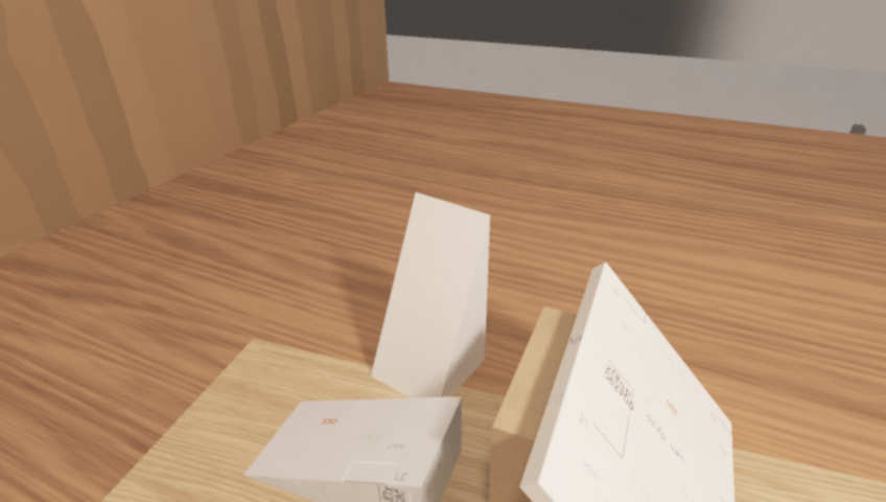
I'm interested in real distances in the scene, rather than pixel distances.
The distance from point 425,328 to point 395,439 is 4 in.
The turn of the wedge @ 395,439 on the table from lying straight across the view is 20°.
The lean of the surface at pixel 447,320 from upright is 26°.
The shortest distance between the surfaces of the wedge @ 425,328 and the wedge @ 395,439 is 1 in.
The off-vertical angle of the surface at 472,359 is 0°.
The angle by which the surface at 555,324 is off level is 0°.
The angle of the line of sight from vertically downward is 58°.
